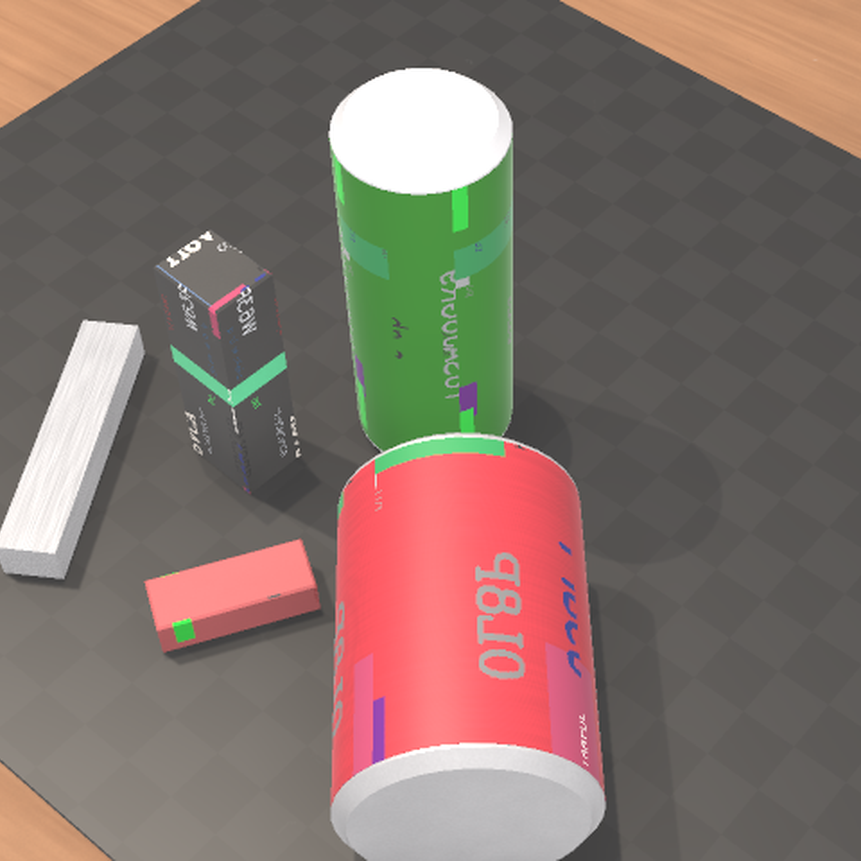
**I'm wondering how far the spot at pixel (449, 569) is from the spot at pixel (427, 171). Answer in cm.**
11.2 cm

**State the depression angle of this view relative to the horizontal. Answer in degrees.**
51°

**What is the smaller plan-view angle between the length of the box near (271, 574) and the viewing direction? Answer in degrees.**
76°

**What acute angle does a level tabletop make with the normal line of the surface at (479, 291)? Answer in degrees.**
0°

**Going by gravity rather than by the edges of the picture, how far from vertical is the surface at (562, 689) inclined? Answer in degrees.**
45°

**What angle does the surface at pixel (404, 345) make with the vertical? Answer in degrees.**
0°

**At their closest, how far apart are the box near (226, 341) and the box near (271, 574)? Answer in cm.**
3.2 cm

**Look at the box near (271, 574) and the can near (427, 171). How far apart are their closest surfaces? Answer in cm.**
4.8 cm

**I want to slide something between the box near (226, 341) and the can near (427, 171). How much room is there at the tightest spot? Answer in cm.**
2.3 cm

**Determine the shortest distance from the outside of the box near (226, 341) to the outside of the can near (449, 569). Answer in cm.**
4.9 cm

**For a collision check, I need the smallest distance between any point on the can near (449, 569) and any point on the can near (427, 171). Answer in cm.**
3.9 cm

